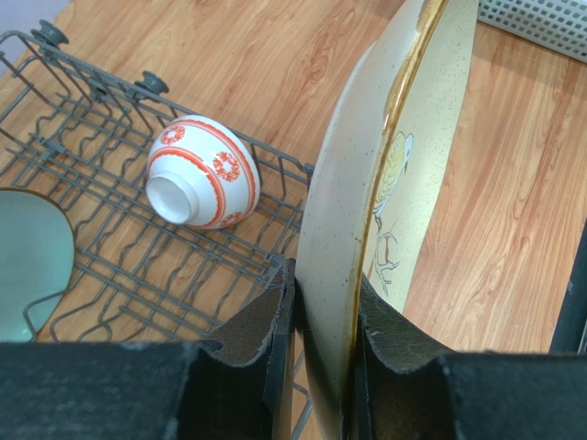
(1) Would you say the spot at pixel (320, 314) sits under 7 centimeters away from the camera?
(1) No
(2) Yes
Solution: 1
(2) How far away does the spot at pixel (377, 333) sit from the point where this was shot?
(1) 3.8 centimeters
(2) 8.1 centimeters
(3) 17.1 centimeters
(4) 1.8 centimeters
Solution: 2
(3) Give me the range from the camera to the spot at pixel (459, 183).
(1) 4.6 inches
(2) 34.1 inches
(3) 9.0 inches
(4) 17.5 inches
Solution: 4
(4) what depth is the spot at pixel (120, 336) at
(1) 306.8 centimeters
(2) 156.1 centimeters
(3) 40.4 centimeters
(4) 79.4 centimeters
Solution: 3
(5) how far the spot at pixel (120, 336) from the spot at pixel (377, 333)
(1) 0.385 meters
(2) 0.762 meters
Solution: 1
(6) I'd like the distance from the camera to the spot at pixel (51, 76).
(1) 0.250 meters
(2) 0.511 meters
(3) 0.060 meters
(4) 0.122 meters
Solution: 2
